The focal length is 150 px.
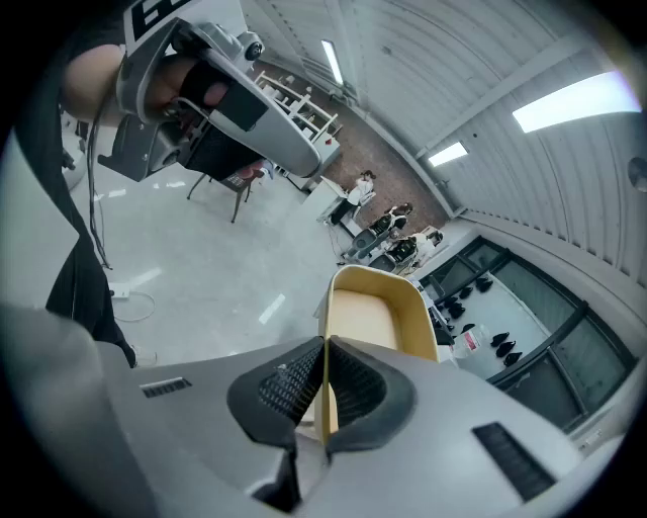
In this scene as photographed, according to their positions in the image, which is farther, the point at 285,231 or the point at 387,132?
the point at 387,132

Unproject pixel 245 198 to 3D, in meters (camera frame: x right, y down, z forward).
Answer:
(-1.293, -1.006, 2.199)

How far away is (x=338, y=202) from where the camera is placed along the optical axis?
3952 mm

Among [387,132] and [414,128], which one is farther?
[387,132]

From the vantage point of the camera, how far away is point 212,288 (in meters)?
1.123

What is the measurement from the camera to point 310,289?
2.011 m

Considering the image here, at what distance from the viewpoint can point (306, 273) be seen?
2169 mm

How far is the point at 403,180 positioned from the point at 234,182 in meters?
4.624

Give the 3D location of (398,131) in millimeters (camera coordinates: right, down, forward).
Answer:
(1937, -3459, 3112)

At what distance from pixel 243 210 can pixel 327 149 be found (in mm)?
3231

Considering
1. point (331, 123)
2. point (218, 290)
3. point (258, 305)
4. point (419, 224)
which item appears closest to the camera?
point (218, 290)

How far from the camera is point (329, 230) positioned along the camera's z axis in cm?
393.5

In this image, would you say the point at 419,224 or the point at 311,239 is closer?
the point at 311,239

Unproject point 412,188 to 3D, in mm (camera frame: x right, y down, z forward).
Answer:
(2700, -2252, 4117)

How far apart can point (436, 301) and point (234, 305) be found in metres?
3.656

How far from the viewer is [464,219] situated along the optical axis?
11.657 feet

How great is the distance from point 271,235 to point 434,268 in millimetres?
4109

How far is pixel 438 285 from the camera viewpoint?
322.9 centimetres

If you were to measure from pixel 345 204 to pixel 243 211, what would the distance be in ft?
10.024

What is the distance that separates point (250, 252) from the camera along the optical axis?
166.6 cm

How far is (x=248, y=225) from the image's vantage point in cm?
191.1

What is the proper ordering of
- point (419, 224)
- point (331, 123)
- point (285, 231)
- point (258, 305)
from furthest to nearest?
point (419, 224)
point (331, 123)
point (285, 231)
point (258, 305)

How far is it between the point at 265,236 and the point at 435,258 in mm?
4072
